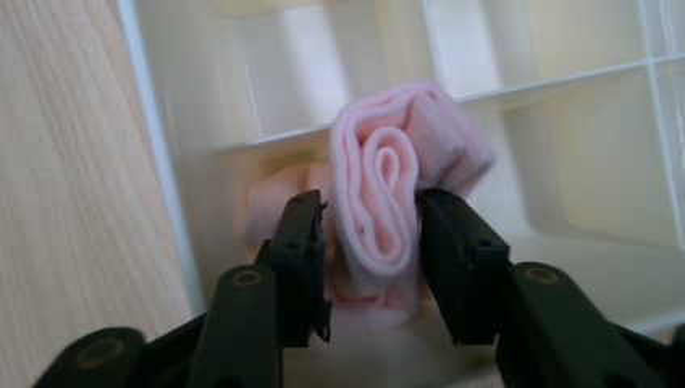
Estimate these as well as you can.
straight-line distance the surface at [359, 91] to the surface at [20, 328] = 0.165 m
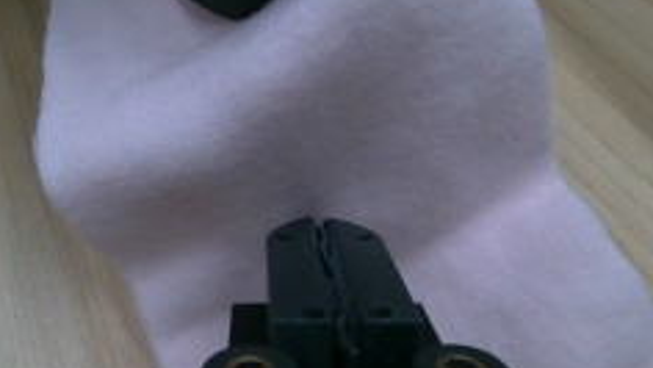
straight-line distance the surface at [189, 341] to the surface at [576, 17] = 0.133 m
